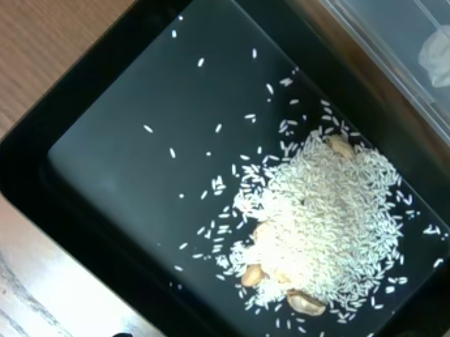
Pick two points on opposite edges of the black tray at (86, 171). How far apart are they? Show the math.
Actual size ≈ 20.2 cm
Opposite edges: (145, 317), (364, 89)
Size in the image = √((364 - 145)² + (317 - 89)²) = 316 px
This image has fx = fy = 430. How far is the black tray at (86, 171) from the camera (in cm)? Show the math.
Depth = focal length × actual size / size in the image = 430 × 20.2 / 316 = 27.5 cm
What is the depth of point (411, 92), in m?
0.29
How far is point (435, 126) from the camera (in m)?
0.29
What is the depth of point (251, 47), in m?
0.28
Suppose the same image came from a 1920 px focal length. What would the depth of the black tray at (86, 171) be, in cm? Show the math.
Depth = focal length × actual size / size in the image = 1920 × 20.2 / 316 = 122.7 cm
